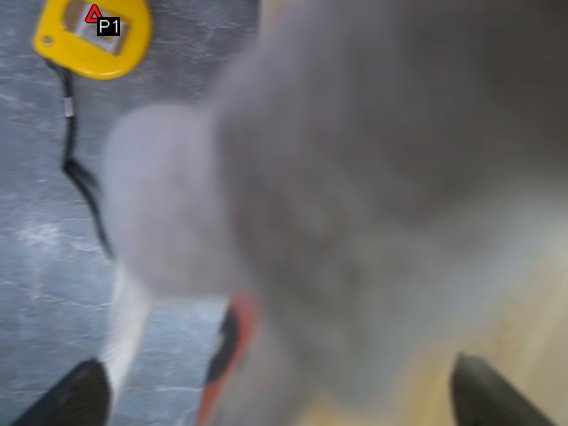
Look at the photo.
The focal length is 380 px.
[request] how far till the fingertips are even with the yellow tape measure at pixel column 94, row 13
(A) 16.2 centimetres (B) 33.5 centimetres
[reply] A
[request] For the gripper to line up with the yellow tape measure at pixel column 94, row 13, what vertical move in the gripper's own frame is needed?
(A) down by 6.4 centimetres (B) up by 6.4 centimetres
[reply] B
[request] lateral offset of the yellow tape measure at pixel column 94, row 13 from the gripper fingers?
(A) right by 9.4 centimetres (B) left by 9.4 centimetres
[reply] B
